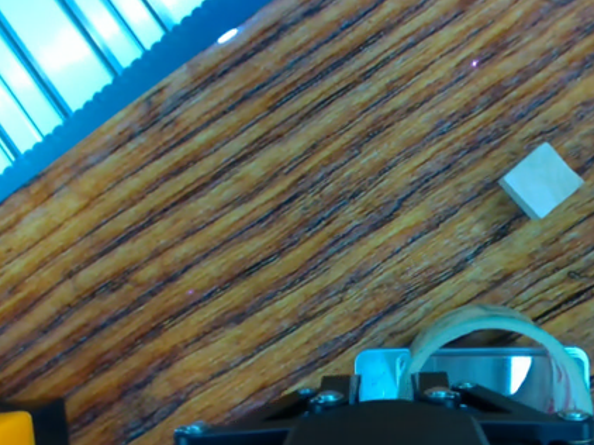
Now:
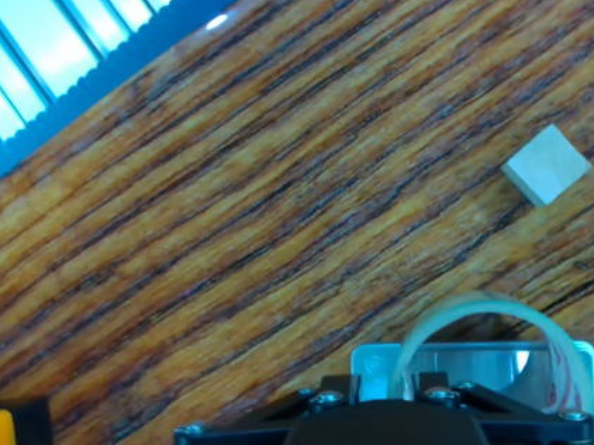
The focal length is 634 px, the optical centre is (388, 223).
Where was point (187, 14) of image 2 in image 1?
[199, 33]
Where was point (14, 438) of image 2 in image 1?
[33, 438]
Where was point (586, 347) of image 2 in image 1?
[578, 353]
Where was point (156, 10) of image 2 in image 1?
[169, 29]
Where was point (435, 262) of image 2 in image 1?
[435, 271]
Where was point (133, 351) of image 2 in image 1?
[145, 355]
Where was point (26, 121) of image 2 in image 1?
[43, 135]
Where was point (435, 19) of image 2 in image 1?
[436, 39]
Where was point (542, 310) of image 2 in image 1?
[537, 318]
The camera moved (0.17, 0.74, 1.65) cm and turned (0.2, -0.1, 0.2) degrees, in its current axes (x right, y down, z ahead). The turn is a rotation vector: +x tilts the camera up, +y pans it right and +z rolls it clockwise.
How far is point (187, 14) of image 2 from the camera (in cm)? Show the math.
Same point in image 1: (199, 33)
Lens distortion: small
Without the rotation = (199, 33) rotated by (-0.2, 0.1, -0.2) degrees = (200, 36)
Disparity in y = 36 − 14 = 22 px
Pixels from centre = 36 − 223 = -187 px
Depth = (focal length × move down − pixels from centre × move ahead) ÷ disparity = (634 × 0.74 − (-187) × 1.65) ÷ 22 = (469.16 − (-308.55)) ÷ 22 = 777.71 ÷ 22 = 35.4 cm
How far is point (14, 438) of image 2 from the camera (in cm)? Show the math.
Same point in image 1: (33, 438)
Lens distortion: small
Without the rotation = (33, 438) rotated by (-0.2, 0.1, -0.2) degrees = (35, 441)
Disparity in x = 35 − 14 = 21 px
Pixels from centre = 35 − 388 = -353 px
Depth = (focal length × move right − pixels from centre × move ahead) ÷ disparity = (634 × 0.17 − (-353) × 1.65) ÷ 21 = (107.78 − (-582.45)) ÷ 21 = 690.23 ÷ 21 = 32.9 cm
